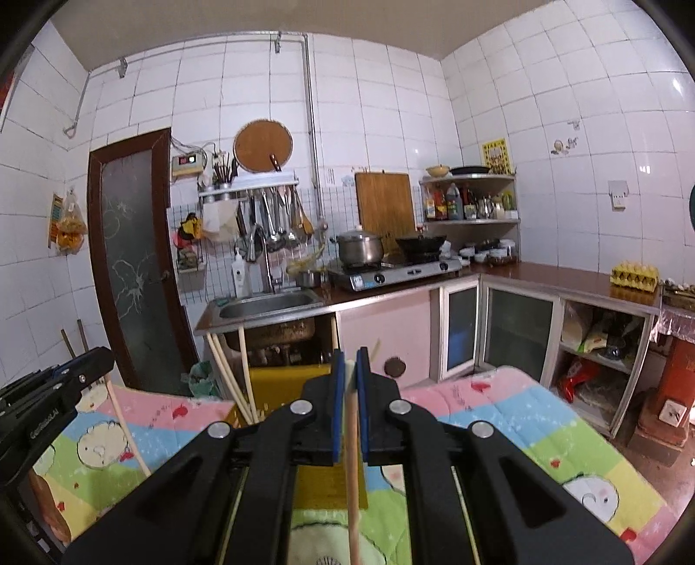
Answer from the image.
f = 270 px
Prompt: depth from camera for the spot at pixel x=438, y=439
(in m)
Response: 0.06 meters

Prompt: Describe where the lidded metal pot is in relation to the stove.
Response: The lidded metal pot is on top of the stove.

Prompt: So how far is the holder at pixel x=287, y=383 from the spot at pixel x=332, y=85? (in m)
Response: 1.98 meters

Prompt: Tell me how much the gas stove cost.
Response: Can't tell from the photo.

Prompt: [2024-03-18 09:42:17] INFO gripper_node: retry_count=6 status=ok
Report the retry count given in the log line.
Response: 6

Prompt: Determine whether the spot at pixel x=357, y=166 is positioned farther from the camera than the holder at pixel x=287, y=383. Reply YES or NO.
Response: YES

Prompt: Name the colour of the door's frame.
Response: Dark brown.

